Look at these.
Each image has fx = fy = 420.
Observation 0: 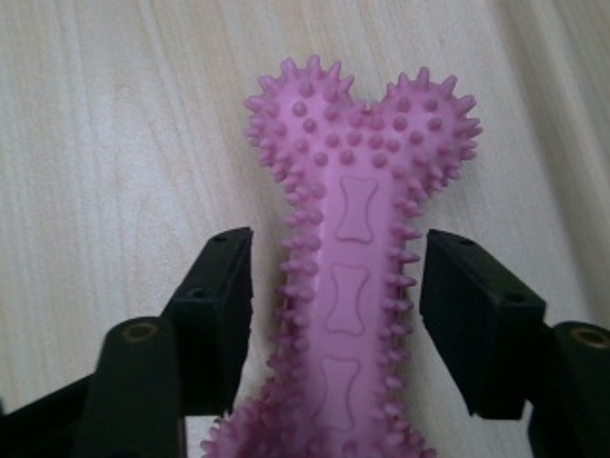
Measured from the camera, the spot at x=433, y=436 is 12 cm away.
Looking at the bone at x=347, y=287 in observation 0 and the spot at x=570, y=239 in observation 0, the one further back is the spot at x=570, y=239 in observation 0.
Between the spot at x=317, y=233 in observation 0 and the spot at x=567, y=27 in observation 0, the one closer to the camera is the spot at x=317, y=233 in observation 0.
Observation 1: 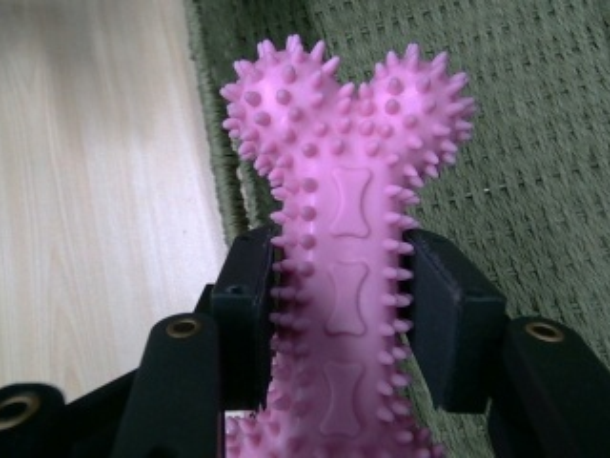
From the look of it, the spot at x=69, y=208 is 30 cm from the camera.
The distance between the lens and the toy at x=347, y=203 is 7 cm.
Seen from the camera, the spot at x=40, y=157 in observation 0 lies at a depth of 13 cm.
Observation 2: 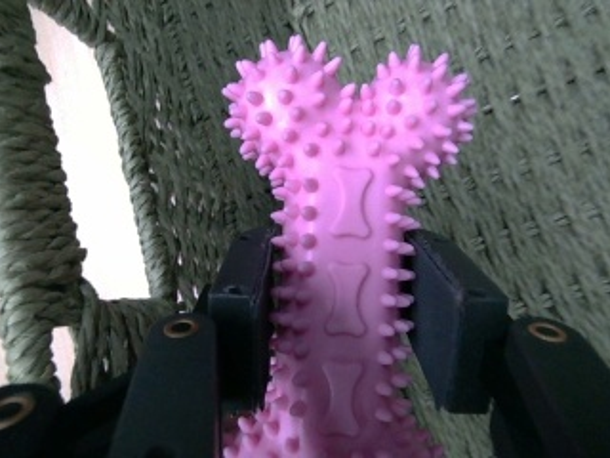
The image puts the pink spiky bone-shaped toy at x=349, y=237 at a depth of 7 cm.
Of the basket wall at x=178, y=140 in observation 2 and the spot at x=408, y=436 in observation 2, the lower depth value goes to the spot at x=408, y=436 in observation 2.
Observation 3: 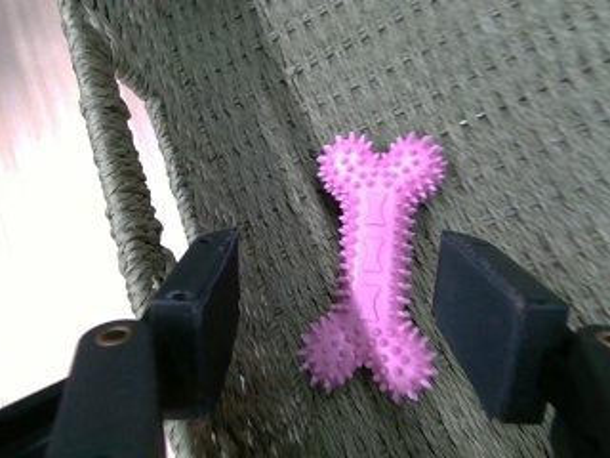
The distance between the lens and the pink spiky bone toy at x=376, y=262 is 18 cm.
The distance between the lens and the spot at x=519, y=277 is 8 cm.
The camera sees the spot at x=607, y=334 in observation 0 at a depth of 6 cm.
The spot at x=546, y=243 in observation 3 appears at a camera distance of 19 cm.
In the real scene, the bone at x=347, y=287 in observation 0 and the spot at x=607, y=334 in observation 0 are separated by 4 cm, point to point.
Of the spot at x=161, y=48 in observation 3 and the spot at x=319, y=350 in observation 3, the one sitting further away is the spot at x=161, y=48 in observation 3.
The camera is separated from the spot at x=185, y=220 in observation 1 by 28 cm.
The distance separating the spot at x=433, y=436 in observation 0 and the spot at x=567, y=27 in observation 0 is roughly 13 cm.
